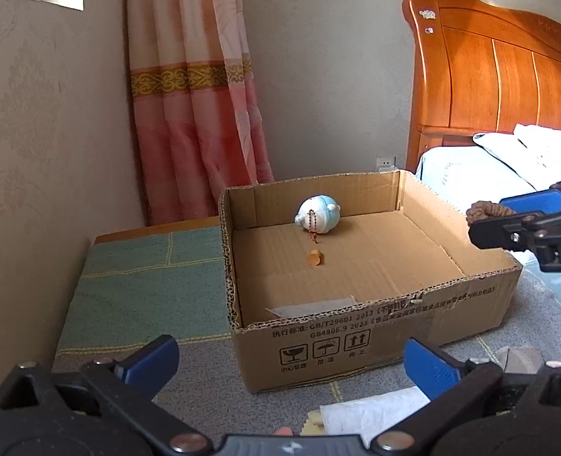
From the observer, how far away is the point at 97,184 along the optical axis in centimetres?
52.5

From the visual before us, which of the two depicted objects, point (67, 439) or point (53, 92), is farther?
point (53, 92)

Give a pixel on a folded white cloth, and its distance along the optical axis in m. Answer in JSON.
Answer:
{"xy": [367, 413], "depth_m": 0.210}

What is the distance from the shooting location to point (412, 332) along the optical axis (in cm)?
25.5

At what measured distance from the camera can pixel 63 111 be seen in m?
0.395

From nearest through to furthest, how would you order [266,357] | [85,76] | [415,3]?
[266,357] → [85,76] → [415,3]

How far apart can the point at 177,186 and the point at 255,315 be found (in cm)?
60.7

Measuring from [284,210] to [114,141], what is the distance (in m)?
0.413

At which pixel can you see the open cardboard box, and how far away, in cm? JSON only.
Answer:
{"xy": [371, 335], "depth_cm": 24.4}

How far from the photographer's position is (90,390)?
7.1 centimetres

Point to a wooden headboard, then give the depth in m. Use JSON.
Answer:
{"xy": [508, 94], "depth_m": 1.122}

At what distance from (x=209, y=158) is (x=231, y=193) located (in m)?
0.438

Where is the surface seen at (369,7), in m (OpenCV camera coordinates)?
(0.315, -0.808, 1.072)

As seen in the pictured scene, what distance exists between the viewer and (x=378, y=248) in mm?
401

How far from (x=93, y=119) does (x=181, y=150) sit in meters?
0.298

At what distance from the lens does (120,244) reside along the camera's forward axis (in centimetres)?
45.5

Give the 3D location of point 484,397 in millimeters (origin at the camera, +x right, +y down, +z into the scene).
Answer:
(49, 40, 67)

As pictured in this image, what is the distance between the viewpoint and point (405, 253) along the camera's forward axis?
388mm

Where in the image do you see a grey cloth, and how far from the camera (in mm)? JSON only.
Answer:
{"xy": [523, 361], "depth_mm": 235}

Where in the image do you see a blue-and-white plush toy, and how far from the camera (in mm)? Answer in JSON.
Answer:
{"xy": [318, 220], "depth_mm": 413}

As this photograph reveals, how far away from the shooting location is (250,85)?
0.948 metres

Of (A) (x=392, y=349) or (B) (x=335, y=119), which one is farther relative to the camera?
(B) (x=335, y=119)
